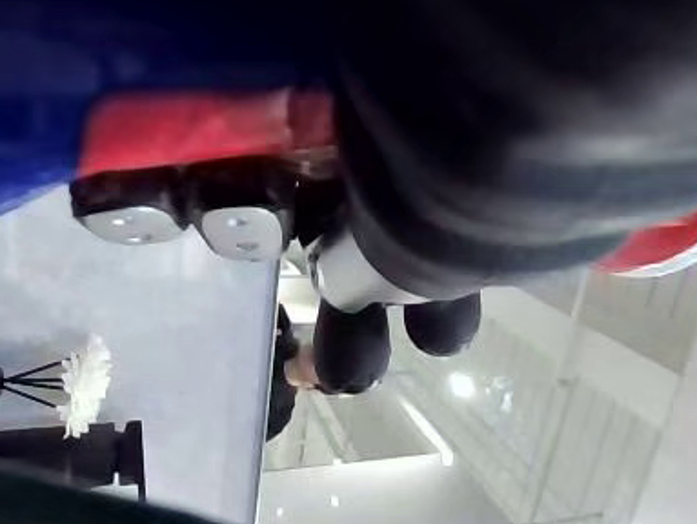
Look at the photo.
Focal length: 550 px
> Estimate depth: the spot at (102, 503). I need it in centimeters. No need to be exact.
It's about 8 centimeters away.
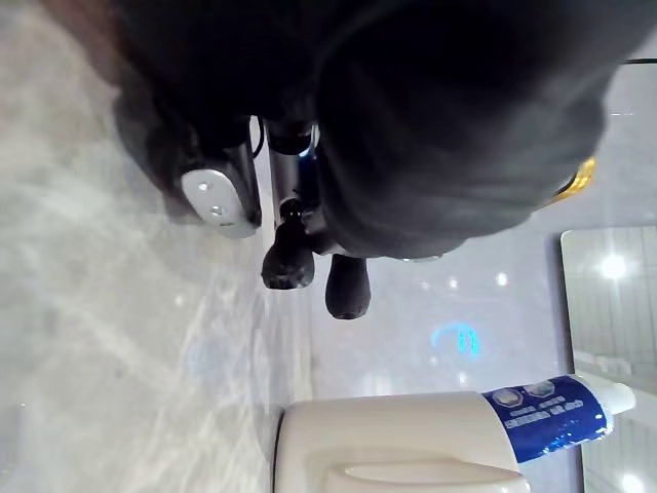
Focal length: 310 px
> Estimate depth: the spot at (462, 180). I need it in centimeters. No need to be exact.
It's about 6 centimeters away.
